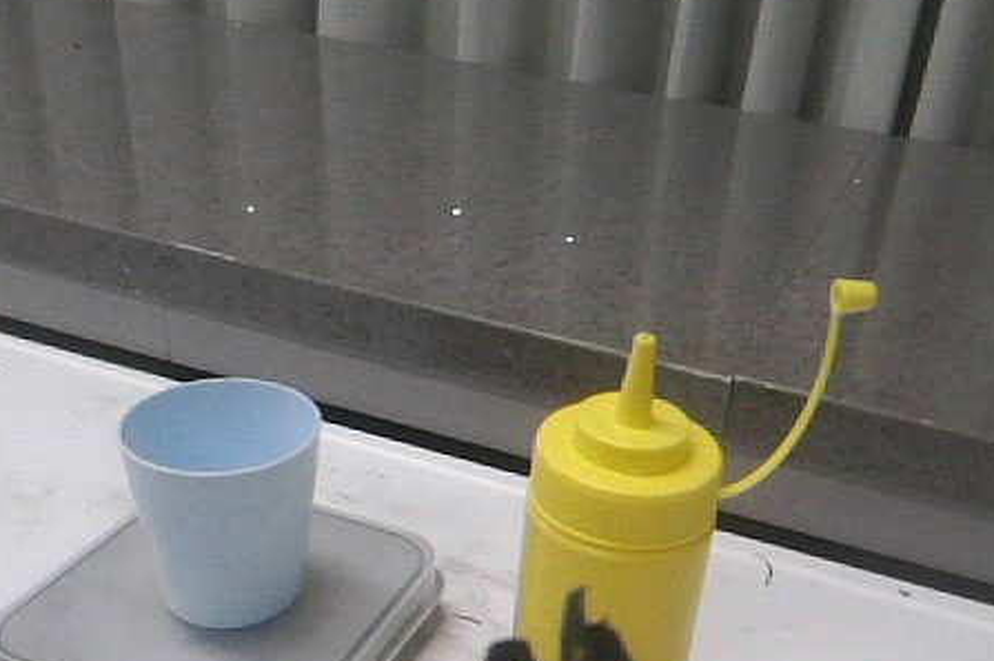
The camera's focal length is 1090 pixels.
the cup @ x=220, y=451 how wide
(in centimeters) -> roughly 6.4 centimeters
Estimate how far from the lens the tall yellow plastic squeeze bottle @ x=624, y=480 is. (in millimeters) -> roughly 345 millimeters
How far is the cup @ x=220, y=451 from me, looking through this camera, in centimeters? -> roughly 45.1 centimeters
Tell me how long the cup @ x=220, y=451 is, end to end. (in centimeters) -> roughly 10.0 centimeters
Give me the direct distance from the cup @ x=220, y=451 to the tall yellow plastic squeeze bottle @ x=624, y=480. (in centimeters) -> roughly 19.0 centimeters
